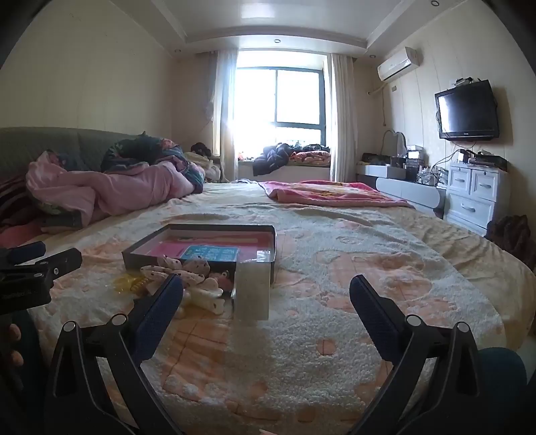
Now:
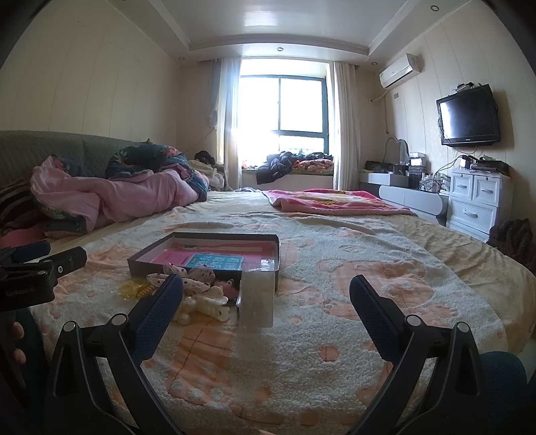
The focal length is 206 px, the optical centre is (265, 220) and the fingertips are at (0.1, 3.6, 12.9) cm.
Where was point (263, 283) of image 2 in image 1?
[259, 275]
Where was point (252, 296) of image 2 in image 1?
[248, 288]
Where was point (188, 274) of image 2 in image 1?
[182, 266]
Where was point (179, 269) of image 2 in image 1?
[173, 261]
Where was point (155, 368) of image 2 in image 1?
[149, 363]
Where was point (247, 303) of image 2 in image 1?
[242, 295]
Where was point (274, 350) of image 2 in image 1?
[270, 344]
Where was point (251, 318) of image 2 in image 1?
[246, 311]
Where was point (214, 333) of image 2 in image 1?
[209, 327]
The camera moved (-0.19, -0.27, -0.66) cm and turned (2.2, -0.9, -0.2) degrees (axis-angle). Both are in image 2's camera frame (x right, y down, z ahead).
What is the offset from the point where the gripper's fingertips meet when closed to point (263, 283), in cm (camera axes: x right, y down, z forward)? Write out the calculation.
Same point in image 1: (259, 275)
Lens distortion: small
Without the rotation = (259, 275) rotated by (-2.2, 0.9, 0.2) degrees = (262, 284)
Parallax in x = 262 - 263 = -1 px, too small to triangulate
Depth ≈ 23.7 cm
Right of the camera ≈ -0.2 cm
Down from the camera ≈ 7.6 cm
Offset = (right, down, depth) - fingertips = (-0.2, 7.6, 23.7) - (0.1, 3.6, 12.9) = (-0.3, 4.0, 10.8) cm
Between the fingers? no
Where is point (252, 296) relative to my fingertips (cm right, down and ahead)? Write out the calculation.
Same point in image 1: (248, 288)
Lens distortion: small
Without the rotation = (248, 288) rotated by (-2.2, 0.9, 0.2) degrees = (251, 297)
Parallax in x = 251 - 252 = -1 px, too small to triangulate
Depth ≈ 23.2 cm
Right of the camera ≈ -1.5 cm
Down from the camera ≈ 9.0 cm
Offset = (right, down, depth) - fingertips = (-1.5, 9.0, 23.2) - (0.1, 3.6, 12.9) = (-1.6, 5.4, 10.3) cm
Between the fingers? no
